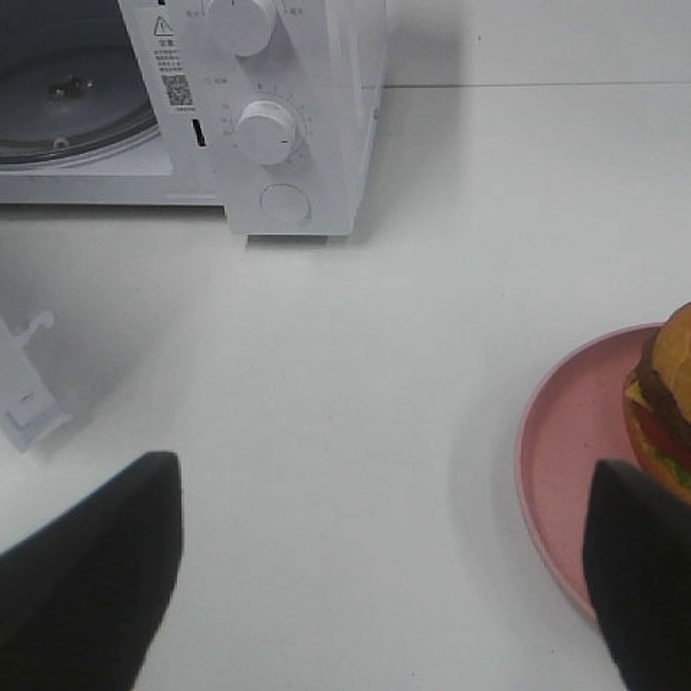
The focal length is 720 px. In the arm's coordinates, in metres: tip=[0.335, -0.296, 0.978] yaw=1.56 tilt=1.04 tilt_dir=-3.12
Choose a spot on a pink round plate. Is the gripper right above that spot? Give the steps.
Pink round plate: pixel (569, 477)
Where the gripper would land: below the picture
Error right in the picture ~ 0.088 m
Error up in the picture ~ 0.123 m
Picture right, in the arm's axes = (cos(yaw), sin(yaw)) = (cos(1.56), sin(1.56)) = (0.011, 1.000)
Picture up, in the arm's axes = (-sin(yaw), cos(yaw)) = (-1.000, 0.011)
Move = error right * picture right + error up * picture up = 0.088 * (0.011, 1.000) + 0.123 * (-1.000, 0.011) = (-0.122, 0.089) m
New position = tip + move = (0.335, -0.296) + (-0.122, 0.089) = (0.213, -0.207) m
Distance to move = sqrt((-0.122)**2 + 0.089**2) = 0.151 m
Lined up (within 0.02 m)? 0.151 >= 0.02, so no
